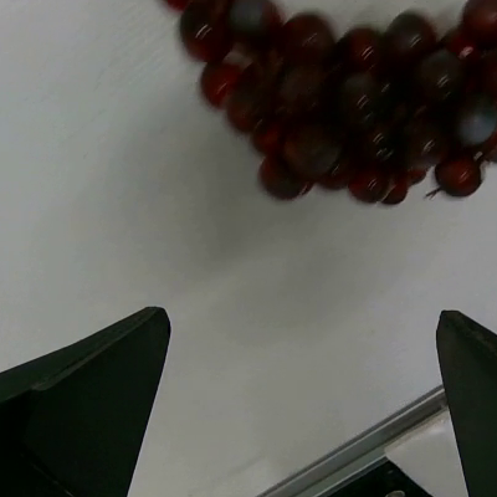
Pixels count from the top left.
end effector lateral offset to the grapes at column 363, row 100: Right: 2cm
the grapes at column 363, row 100 forward distance from tips along the approach axis: 8cm
